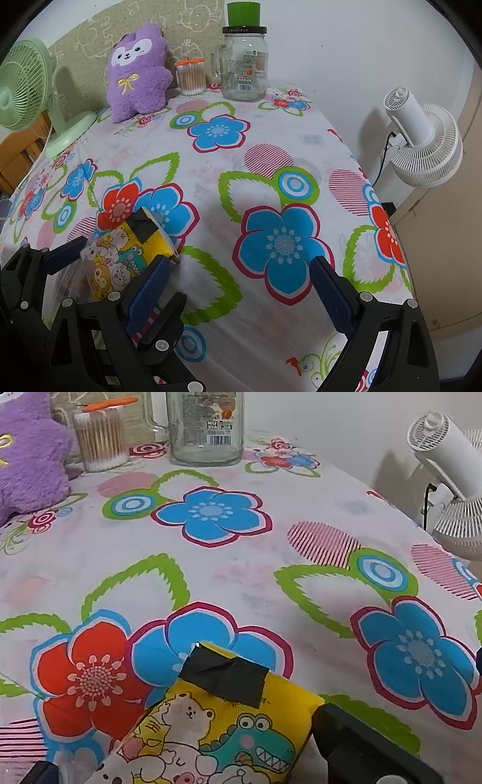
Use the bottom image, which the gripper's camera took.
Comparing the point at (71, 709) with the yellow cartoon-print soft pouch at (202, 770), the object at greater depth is the point at (71, 709).
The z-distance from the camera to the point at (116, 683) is 0.129 m.
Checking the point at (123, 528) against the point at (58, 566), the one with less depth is the point at (58, 566).
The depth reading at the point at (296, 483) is 0.298 m.
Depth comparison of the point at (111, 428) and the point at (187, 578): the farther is the point at (111, 428).
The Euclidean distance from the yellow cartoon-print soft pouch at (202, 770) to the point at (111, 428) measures 0.342 m.
